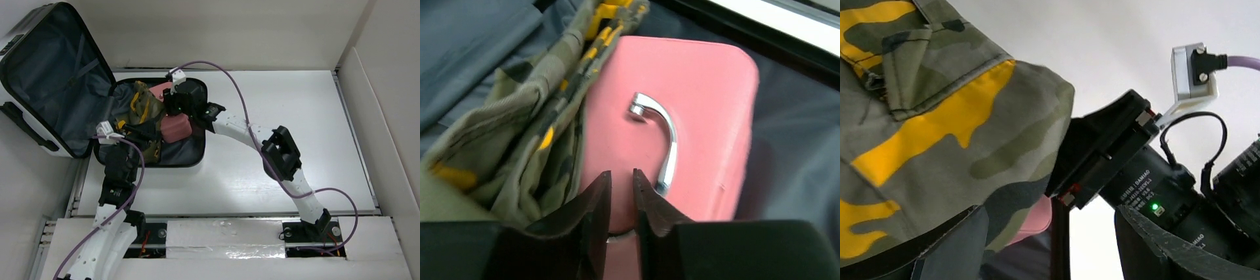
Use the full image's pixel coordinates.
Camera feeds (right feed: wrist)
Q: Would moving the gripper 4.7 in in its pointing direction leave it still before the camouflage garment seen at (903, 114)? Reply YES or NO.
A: NO
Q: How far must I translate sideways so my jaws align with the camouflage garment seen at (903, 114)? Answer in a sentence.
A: For the fingers to line up with the camouflage garment seen at (903, 114), the hand should shift 93 mm to the left.
